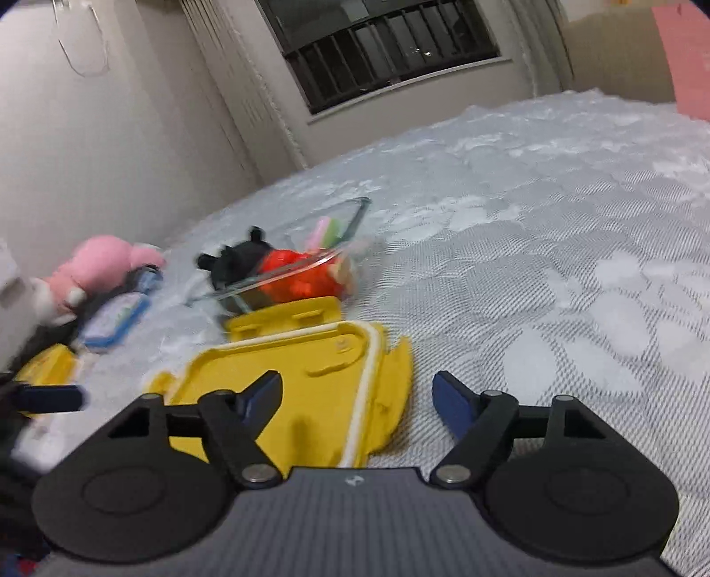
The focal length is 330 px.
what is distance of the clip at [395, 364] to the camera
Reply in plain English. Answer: Roughly 7.0 in.
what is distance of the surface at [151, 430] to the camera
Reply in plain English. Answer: Roughly 2.5 in.
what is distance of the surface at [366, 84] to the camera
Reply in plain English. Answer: Roughly 74.5 in.
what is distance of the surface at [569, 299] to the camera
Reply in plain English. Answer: Roughly 6.8 in.
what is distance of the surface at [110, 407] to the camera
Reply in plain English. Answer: Roughly 11.7 in.
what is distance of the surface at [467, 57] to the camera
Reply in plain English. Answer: Roughly 64.7 in.
